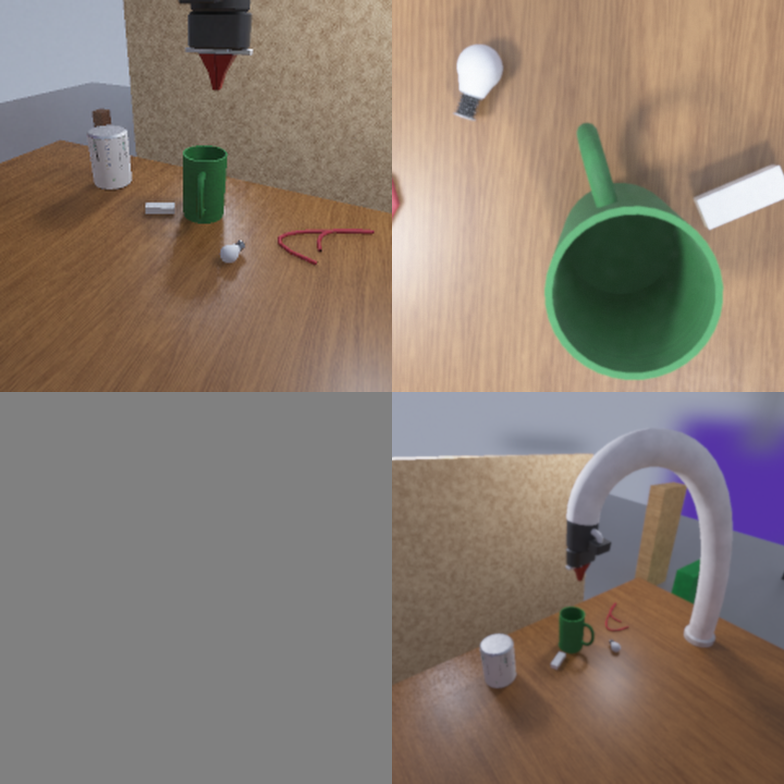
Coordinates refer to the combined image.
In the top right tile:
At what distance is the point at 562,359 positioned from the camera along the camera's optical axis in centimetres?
32.3

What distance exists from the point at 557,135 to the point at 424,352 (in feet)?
0.526

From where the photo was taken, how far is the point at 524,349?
322 millimetres

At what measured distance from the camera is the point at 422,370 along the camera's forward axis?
32.5 cm

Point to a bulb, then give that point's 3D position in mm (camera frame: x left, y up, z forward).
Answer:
(476, 78), at (61, 65, 282)

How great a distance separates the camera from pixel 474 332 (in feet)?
1.055

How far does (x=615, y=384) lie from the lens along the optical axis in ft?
1.062

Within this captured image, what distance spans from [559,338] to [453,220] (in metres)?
0.136

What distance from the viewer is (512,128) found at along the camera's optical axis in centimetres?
30.7

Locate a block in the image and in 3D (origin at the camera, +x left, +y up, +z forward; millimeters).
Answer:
[741,196], at (-88, 0, 297)

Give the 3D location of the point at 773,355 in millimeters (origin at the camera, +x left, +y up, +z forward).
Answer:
(-115, -99, 320)

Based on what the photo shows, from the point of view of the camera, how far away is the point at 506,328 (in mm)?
321

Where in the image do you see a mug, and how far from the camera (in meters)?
[629, 279], 0.312 meters

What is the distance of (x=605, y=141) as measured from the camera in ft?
1.009

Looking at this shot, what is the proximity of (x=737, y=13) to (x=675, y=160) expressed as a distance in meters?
0.091

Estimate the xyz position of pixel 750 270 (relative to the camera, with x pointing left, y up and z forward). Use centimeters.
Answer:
(-9.9, -4.5, 31.5)
